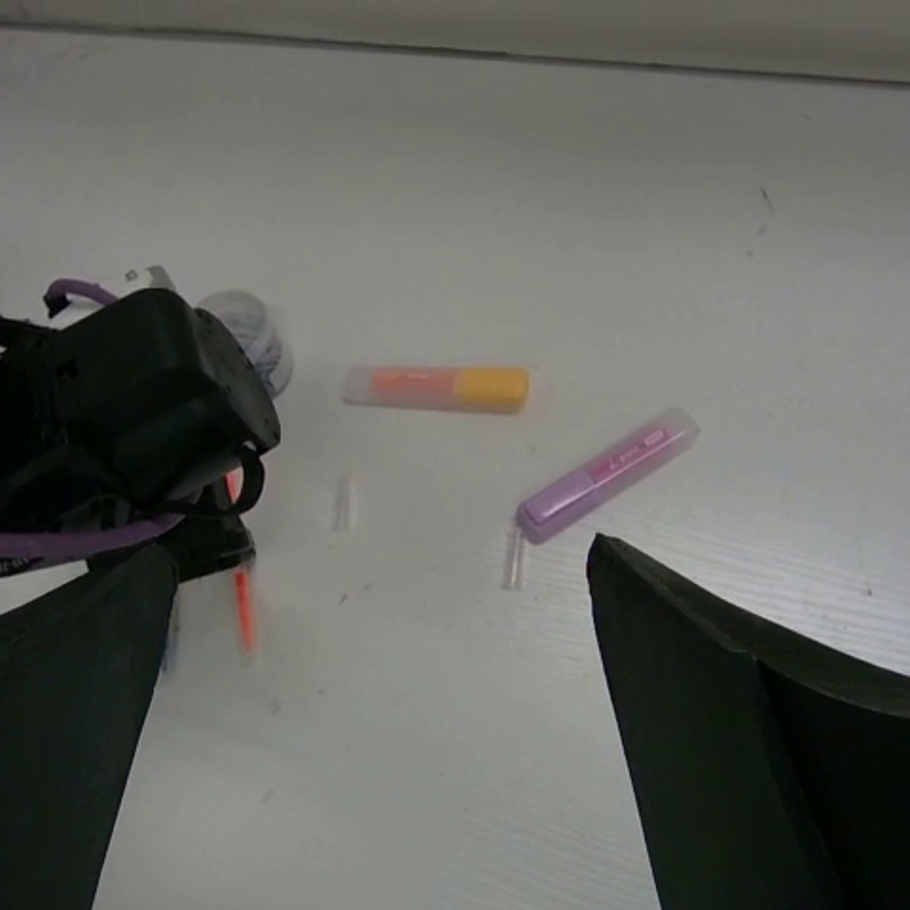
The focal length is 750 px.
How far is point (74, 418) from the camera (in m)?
0.233
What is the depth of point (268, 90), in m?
0.653
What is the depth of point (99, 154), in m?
0.651
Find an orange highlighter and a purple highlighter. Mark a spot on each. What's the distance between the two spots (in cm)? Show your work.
Orange highlighter: pixel (497, 389), depth ≈ 46.1 cm
Purple highlighter: pixel (673, 431), depth ≈ 43.8 cm
Gap across the image ≈ 10.4 cm
Depth gap = 46.1 − 43.8 = 2.3 cm
Straight-line distance = √(gap across the image² + depth gap²) = √(10.4² + 2.3²) = 10.7 cm
